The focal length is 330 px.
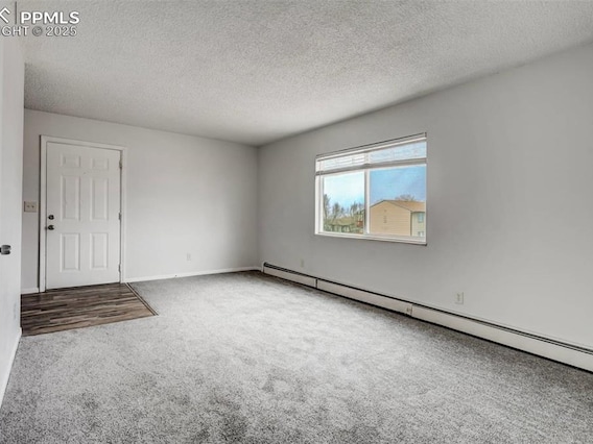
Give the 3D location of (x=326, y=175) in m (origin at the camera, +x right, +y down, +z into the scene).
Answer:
(0.45, -0.71, 5.06)

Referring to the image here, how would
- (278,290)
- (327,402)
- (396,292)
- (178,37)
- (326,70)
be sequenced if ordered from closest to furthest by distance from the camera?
(327,402), (178,37), (326,70), (396,292), (278,290)

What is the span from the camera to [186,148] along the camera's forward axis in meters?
5.60

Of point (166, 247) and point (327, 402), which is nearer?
point (327, 402)

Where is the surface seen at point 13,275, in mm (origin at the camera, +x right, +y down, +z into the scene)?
(-2100, 397, 2356)

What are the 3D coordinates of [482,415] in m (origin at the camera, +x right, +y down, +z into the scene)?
(1.05, 1.10, 1.92)

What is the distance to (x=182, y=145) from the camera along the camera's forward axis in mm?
5547

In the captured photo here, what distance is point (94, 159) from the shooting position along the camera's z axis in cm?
475

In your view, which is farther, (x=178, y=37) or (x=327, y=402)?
(x=178, y=37)

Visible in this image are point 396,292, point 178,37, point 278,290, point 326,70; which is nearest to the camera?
point 178,37

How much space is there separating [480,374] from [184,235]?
4.65 m

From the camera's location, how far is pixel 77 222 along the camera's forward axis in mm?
4609

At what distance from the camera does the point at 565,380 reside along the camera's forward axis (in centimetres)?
236

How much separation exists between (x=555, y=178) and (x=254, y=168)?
4.79 m

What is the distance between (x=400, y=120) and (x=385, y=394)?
2.98 metres

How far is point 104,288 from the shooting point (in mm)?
4622

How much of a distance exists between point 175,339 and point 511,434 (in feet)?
8.03

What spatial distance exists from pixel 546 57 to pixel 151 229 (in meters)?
5.27

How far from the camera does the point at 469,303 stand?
10.7ft

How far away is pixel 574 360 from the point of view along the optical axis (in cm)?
259

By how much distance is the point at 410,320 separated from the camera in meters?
3.59

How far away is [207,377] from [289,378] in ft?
1.84
